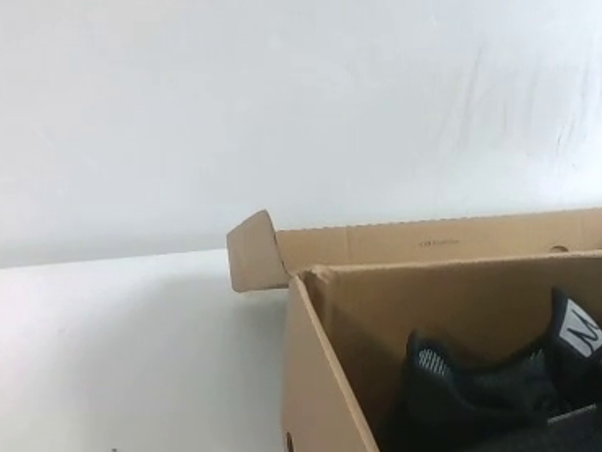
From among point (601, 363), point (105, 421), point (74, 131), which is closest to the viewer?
point (601, 363)

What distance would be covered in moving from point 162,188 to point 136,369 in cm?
15.9

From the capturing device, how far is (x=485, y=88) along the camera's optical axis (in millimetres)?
761

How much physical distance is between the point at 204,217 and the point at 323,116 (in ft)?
0.40

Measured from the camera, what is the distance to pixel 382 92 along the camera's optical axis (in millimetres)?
742

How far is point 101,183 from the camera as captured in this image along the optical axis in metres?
0.73

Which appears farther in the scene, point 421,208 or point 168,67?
point 421,208

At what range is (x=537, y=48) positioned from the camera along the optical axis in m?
0.75

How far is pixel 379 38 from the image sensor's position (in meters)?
0.72

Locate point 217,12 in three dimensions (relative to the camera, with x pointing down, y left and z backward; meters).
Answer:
(-0.141, 0.055, -0.676)

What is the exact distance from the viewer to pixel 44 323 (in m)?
0.68

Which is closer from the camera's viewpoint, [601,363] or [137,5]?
[601,363]

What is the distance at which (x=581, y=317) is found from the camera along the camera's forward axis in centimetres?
51.5

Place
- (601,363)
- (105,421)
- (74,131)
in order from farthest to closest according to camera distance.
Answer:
1. (74,131)
2. (105,421)
3. (601,363)

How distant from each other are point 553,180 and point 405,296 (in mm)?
339

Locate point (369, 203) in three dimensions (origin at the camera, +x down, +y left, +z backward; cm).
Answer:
(-1.8, -5.5, -79.4)

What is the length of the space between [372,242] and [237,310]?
0.358 feet

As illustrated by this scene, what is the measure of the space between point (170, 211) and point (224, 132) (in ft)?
0.25

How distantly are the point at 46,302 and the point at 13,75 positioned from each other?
15.6 centimetres

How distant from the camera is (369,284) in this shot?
0.53 meters

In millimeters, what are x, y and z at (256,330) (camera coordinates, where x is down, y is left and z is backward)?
(73, 31, -688)

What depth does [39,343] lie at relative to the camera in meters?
0.66

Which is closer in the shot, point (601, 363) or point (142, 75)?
point (601, 363)
